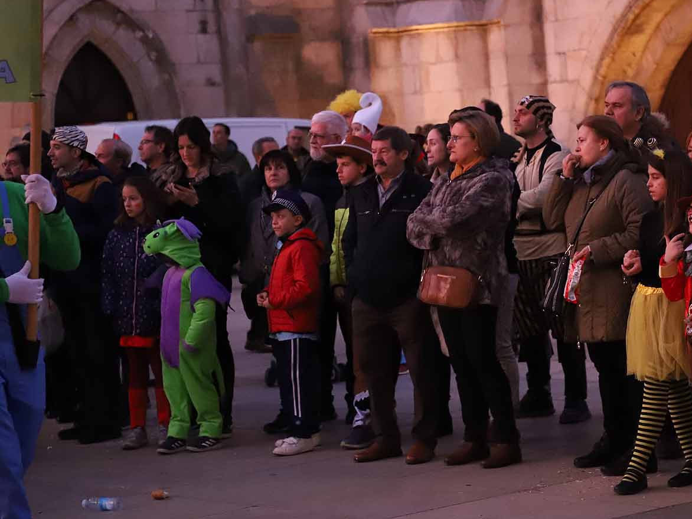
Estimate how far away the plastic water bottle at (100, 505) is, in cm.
1185.8
